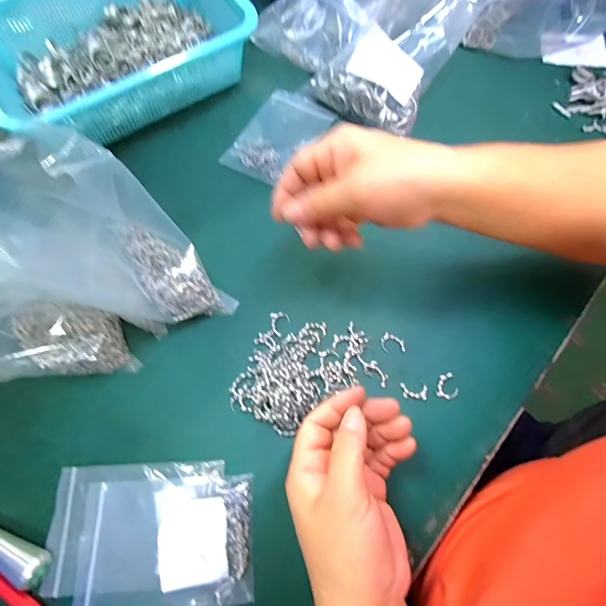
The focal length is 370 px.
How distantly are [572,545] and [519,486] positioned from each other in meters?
0.084

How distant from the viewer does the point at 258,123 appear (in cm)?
40.9

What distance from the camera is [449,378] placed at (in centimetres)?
30.4

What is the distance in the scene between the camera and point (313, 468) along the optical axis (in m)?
0.224

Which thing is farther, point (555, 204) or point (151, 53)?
point (151, 53)

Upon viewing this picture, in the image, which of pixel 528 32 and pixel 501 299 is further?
pixel 528 32

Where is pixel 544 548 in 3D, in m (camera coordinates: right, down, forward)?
(0.144, 0.146, 0.218)

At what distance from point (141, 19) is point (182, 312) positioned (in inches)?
13.50

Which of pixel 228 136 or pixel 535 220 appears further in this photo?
pixel 228 136

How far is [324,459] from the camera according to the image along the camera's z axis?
23.0cm

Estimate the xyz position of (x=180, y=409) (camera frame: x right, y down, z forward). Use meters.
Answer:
(-0.099, 0.086, 0.296)

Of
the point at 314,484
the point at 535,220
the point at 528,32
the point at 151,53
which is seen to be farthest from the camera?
the point at 528,32

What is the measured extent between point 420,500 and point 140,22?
54.7cm

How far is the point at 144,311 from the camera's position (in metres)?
0.298

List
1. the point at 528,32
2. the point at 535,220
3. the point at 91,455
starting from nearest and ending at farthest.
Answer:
1. the point at 535,220
2. the point at 91,455
3. the point at 528,32

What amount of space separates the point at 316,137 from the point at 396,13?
22.1 centimetres

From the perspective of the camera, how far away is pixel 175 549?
0.254 m

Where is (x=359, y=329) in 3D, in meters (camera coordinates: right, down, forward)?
(0.049, 0.023, 0.320)

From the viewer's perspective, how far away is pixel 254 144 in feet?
1.293

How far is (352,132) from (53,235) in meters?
0.224

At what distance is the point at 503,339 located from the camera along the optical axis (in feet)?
1.053

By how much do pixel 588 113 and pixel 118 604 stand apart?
2.050 feet

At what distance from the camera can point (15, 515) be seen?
0.267m
